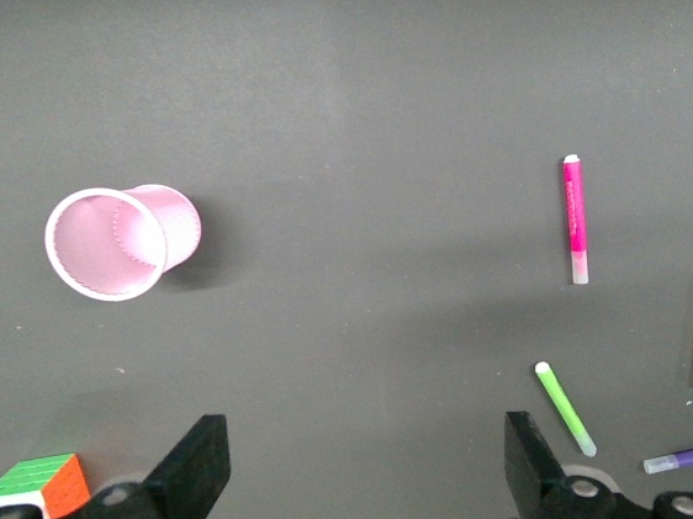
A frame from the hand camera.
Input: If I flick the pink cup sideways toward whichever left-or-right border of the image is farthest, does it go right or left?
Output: right
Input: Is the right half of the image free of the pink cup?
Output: yes
